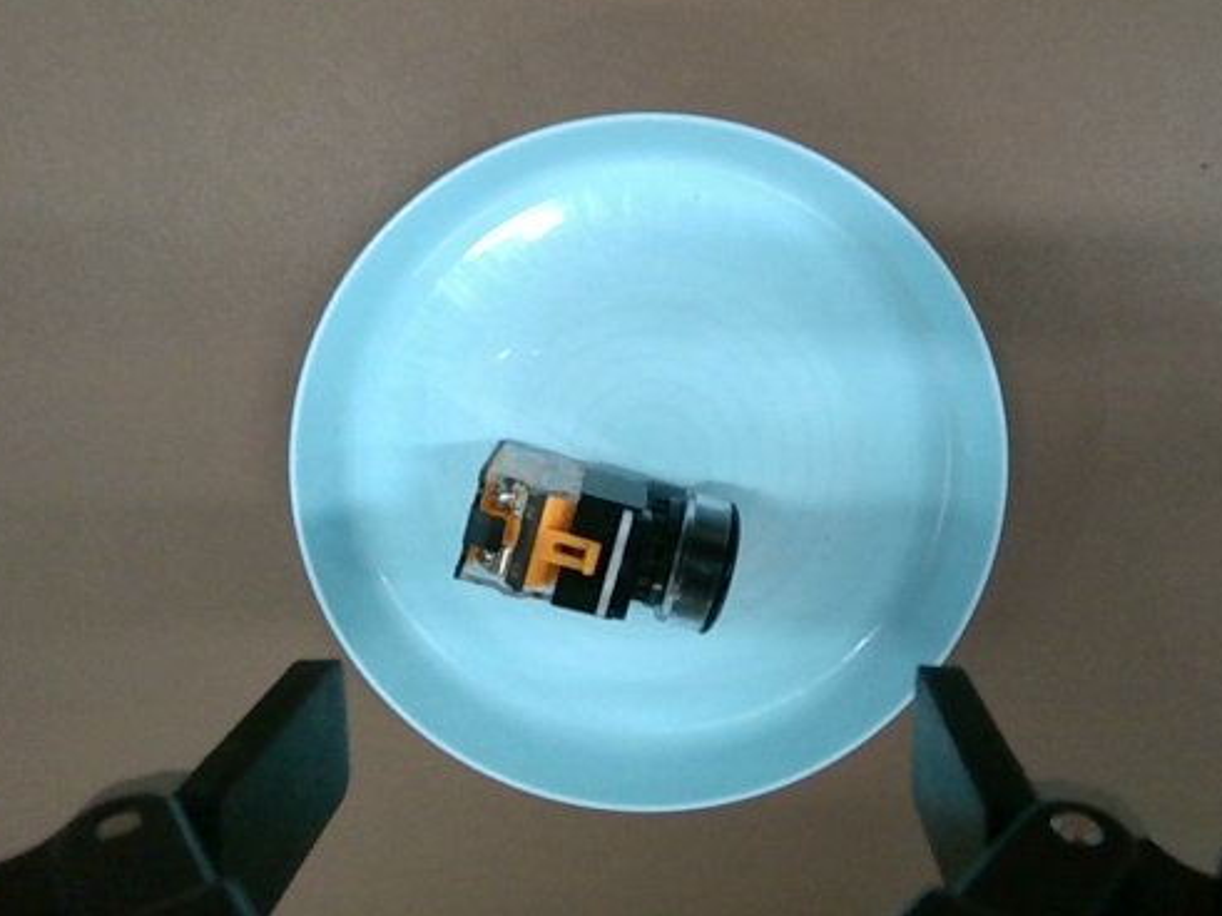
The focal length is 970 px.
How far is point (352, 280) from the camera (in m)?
0.242
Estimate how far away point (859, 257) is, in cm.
25.3
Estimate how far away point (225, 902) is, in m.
0.085
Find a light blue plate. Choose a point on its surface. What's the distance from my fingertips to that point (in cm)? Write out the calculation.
Where the fingertips would meet: pixel (629, 716), depth ≈ 16.4 cm
Light blue plate: pixel (668, 297), depth ≈ 25.8 cm
Forward = object depth − fingertip depth = 25.8 − 16.4 = 9.4 cm
Right of the fingertips ≈ 0.5 cm
Down from the fingertips ≈ -7.7 cm
Straight-line distance = √(forward² + right² + down²) = √(9.4² + 0.5² + (-7.7)²) = 12.2 cm
